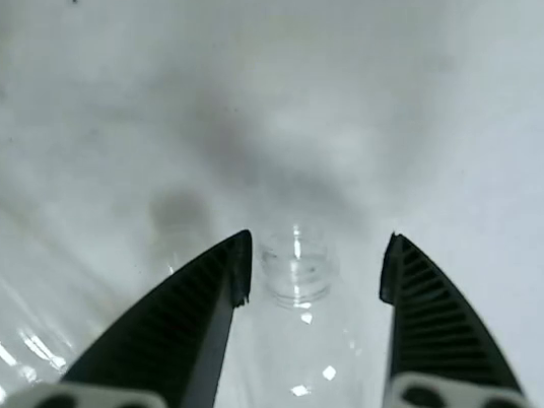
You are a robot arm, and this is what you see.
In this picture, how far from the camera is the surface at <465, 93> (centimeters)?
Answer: I'd say 13.5 cm.
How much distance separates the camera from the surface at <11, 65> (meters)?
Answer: Estimated at 0.135 m.
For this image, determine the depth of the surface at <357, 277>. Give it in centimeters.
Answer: Somewhere near 16.2 cm.
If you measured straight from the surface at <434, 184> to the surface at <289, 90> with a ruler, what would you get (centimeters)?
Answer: Roughly 5.6 cm in a straight line.
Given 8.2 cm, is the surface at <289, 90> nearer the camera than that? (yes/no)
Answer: no
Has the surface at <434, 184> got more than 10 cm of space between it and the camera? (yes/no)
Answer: yes
